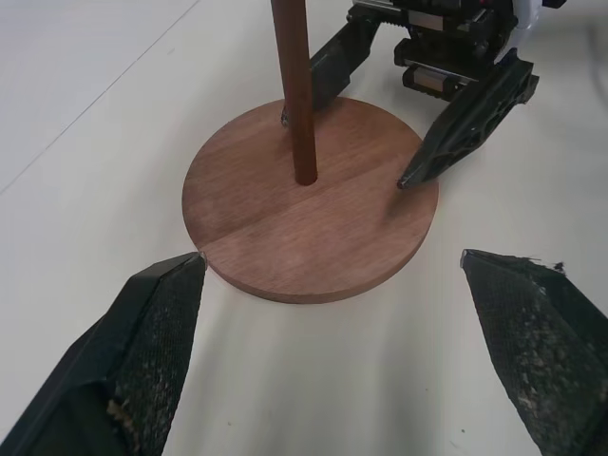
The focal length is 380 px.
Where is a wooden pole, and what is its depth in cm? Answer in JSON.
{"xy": [290, 28], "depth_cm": 13.1}
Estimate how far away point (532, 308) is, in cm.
7.2
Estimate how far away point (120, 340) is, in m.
0.06
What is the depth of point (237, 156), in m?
0.23
